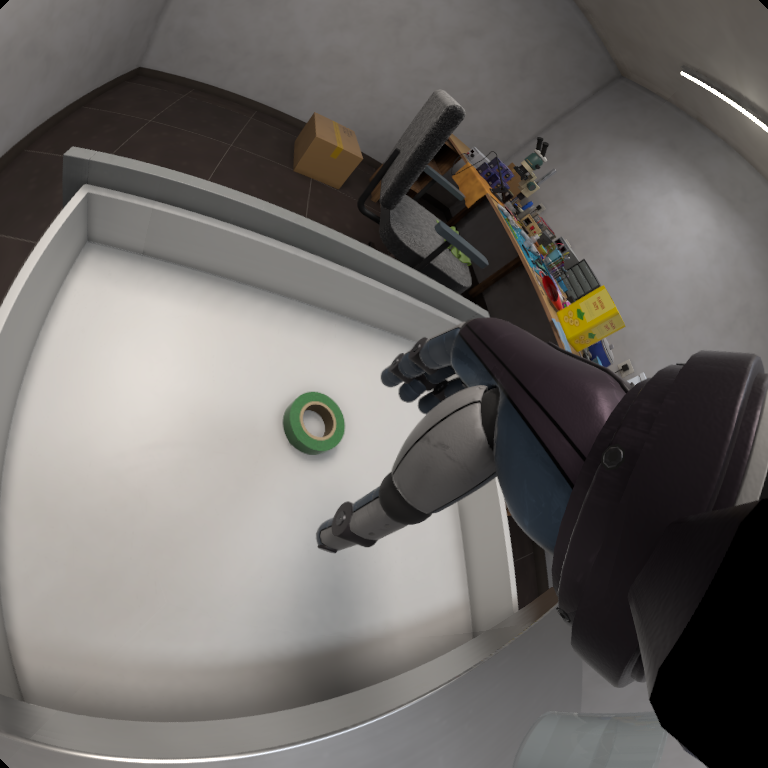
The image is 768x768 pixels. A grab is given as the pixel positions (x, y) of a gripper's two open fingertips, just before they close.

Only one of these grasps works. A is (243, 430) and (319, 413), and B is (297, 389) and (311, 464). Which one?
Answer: B

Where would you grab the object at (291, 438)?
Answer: [[289, 391], [334, 458]]

